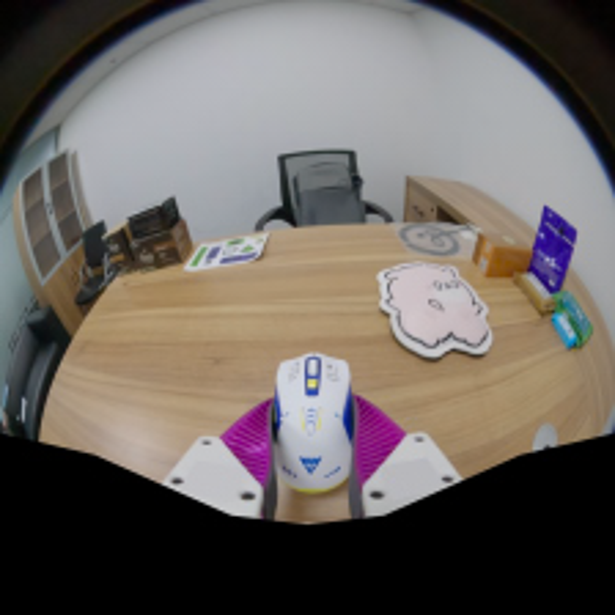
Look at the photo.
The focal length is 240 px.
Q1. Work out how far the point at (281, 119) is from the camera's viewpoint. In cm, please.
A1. around 124.5 cm

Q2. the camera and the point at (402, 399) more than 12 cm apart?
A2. yes

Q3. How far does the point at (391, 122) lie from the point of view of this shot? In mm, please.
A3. around 1188 mm

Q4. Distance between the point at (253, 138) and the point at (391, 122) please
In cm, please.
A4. around 95.7 cm

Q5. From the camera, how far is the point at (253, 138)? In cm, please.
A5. around 133.7 cm

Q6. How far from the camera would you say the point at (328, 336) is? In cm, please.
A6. around 33.9 cm

